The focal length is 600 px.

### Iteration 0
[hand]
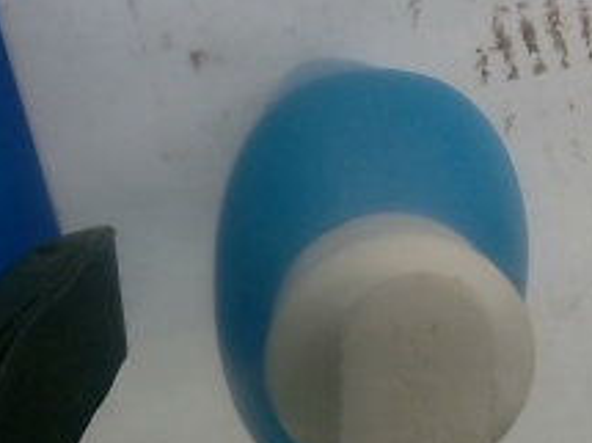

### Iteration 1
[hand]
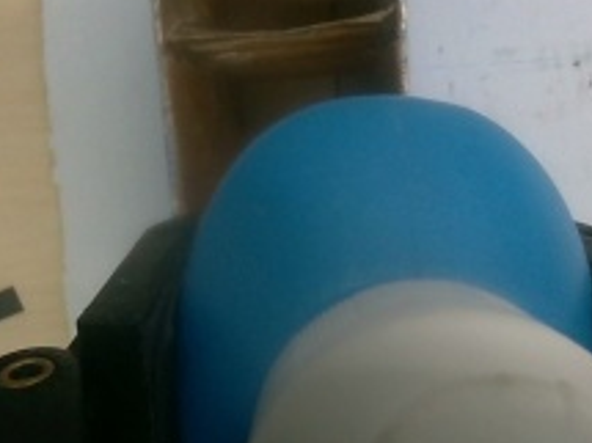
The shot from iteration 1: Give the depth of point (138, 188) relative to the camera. 43.8 centimetres
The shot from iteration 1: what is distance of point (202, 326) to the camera 8.0 centimetres
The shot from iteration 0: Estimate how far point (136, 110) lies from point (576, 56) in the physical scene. 18.4 centimetres
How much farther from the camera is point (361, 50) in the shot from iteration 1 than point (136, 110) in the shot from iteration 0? 6.4 centimetres
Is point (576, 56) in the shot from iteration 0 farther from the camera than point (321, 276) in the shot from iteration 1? yes
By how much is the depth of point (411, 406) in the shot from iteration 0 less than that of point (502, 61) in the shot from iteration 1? 34.2 centimetres
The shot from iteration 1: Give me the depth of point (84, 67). 43.3 centimetres
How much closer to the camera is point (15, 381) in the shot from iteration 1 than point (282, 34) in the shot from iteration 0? 17.3 centimetres
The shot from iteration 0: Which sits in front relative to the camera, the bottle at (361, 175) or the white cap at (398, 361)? the white cap
